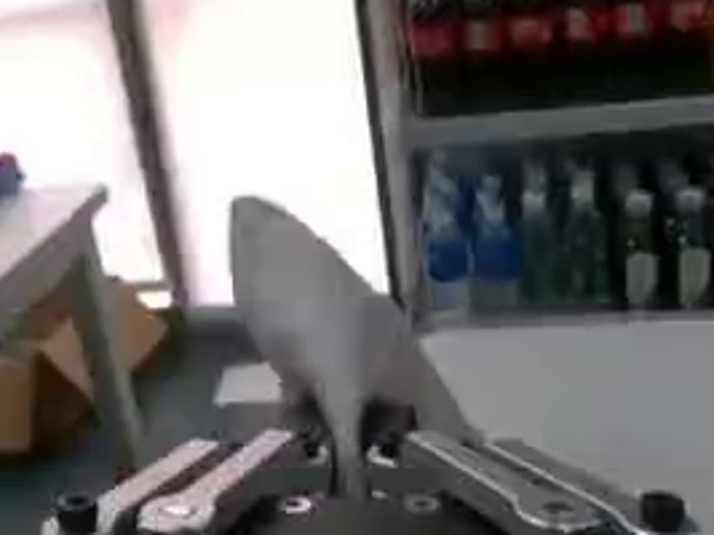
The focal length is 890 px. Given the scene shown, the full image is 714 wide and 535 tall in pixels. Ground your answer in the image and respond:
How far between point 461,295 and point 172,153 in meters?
0.959

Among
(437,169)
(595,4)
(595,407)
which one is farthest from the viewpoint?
(437,169)

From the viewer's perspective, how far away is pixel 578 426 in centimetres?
50.9

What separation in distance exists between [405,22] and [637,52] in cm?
33.6

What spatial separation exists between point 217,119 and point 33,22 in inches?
19.78

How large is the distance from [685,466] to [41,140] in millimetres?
1976

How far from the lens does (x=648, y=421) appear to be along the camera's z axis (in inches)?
19.98

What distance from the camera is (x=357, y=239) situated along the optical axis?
6.995 ft

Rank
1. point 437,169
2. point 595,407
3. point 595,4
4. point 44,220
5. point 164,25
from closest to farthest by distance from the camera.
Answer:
point 595,407 → point 44,220 → point 595,4 → point 437,169 → point 164,25

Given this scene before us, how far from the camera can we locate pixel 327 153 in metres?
2.051

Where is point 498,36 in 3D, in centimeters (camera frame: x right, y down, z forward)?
(20.2, -33.4, 127.0)

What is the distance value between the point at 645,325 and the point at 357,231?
60.71 inches

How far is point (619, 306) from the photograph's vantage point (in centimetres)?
140.4

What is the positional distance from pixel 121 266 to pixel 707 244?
1.442m

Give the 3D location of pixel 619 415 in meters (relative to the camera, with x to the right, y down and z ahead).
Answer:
(0.145, 0.082, 0.513)

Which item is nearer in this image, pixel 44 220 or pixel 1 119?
pixel 44 220

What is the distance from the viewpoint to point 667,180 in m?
1.397

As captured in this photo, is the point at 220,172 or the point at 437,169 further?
the point at 220,172

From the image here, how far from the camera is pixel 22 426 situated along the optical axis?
1824 mm

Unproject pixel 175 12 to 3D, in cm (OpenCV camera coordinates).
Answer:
(-41.8, -58.4, 195.8)

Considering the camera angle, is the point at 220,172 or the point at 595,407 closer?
the point at 595,407

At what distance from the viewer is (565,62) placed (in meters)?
1.290

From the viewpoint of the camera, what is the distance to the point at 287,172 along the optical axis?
6.844 ft
